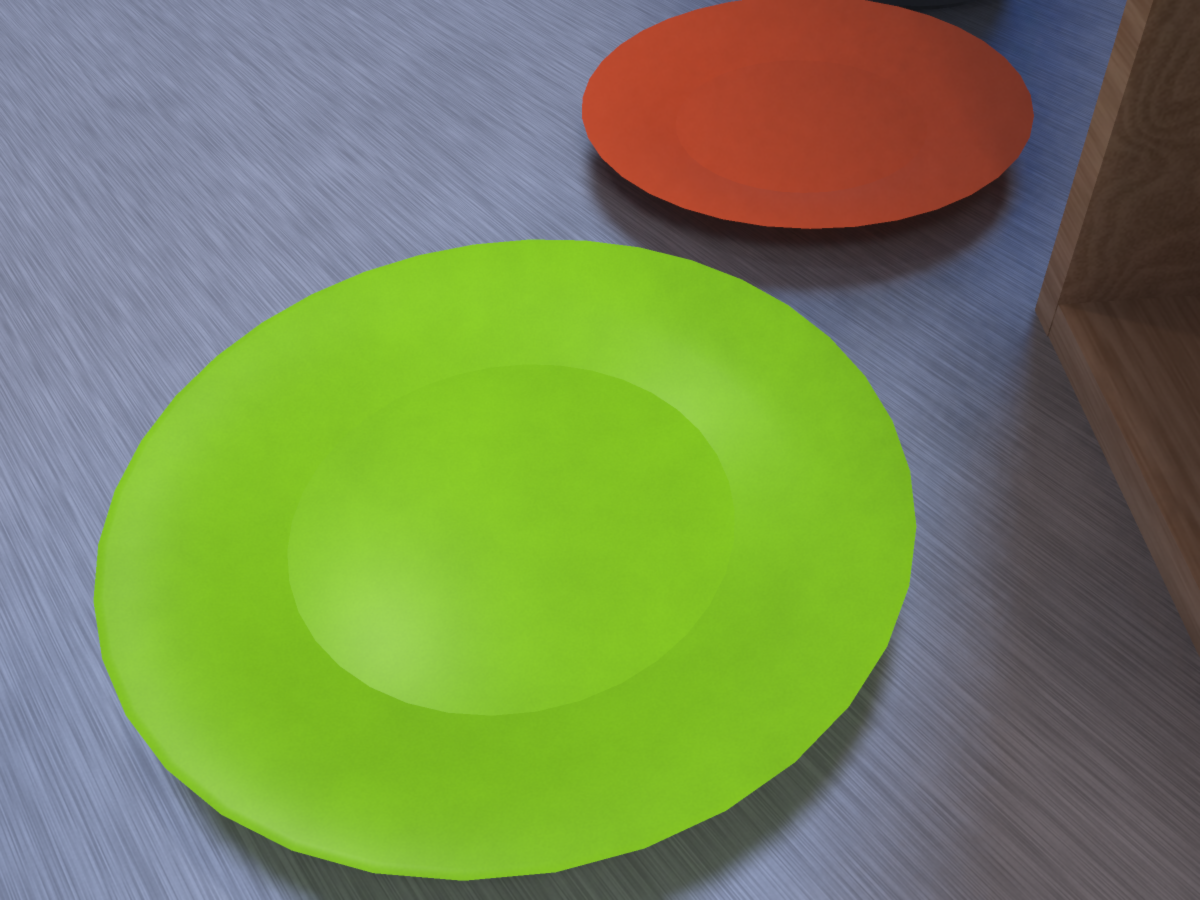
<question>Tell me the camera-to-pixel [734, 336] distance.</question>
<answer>15.9 inches.</answer>
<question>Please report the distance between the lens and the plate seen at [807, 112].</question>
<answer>20.7 inches.</answer>
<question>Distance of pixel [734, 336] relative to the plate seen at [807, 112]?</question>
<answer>7.0 inches.</answer>
